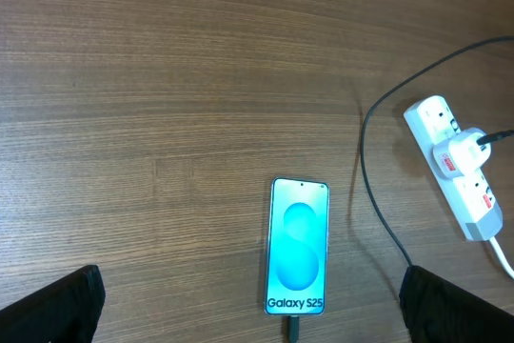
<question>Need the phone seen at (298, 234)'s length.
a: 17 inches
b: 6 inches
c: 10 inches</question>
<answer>b: 6 inches</answer>
